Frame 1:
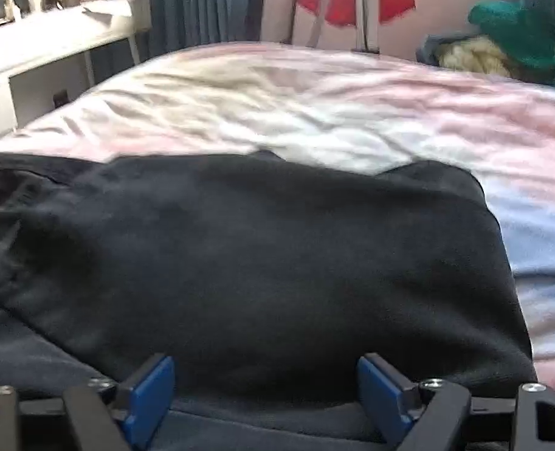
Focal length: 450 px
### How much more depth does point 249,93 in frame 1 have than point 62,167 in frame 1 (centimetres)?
About 23.6 centimetres.

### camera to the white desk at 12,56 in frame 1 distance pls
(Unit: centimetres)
About 116.3 centimetres.

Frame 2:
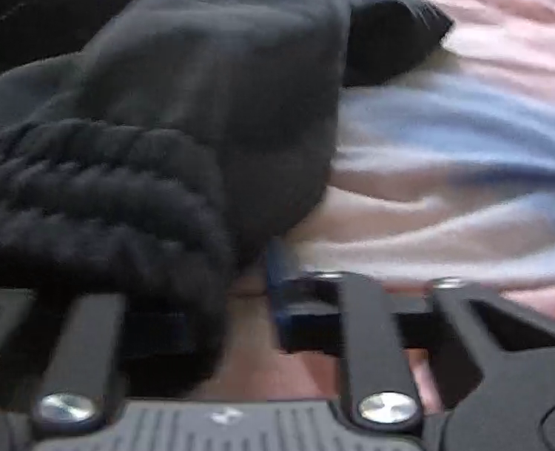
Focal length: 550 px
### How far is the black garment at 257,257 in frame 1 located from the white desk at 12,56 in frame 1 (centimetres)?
About 136.8 centimetres.

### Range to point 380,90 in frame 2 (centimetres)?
About 31.7 centimetres.

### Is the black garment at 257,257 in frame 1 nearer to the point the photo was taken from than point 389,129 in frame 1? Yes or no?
Yes.

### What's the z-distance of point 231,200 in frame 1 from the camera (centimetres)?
About 22.3 centimetres.

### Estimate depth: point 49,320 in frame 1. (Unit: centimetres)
About 16.8 centimetres.

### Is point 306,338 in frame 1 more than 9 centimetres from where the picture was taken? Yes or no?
Yes.

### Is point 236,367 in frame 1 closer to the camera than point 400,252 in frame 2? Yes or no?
Yes.

